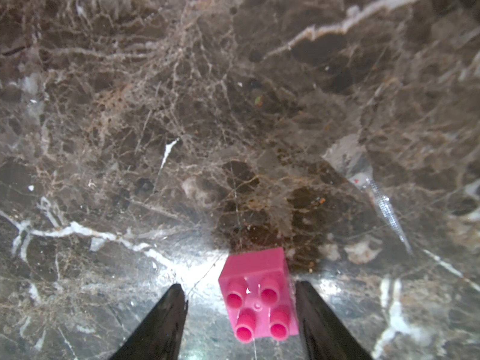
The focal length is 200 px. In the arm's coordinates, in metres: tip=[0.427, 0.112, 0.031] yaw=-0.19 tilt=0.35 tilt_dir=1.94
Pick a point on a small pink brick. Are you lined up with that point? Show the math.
Small pink brick: at (259, 294)
Where the gripper would land: (241, 294)
Offset right in the picture ≈ 0.008 m
Offset up in the picture ≈ 0.001 m
Picture right, in the arm's axes = (cos(yaw), sin(yaw)) = (cos(-0.19), sin(-0.19)) = (0.982, -0.189)
Picture up, in the arm's axes = (-sin(yaw), cos(yaw)) = (0.189, 0.982)
Move = offset right × picture right + offset up × picture up = 0.008 × (0.982, -0.189) + 0.001 × (0.189, 0.982) = (0.008, -0.001) m
New position = tip + move = (0.427, 0.112) + (0.008, -0.001) = (0.435, 0.111) m
Length of the move = √(0.008² + (-0.001)²) = 0.008 m
Lined up (within 0.02 m)? 0.008 < 0.02, so yes
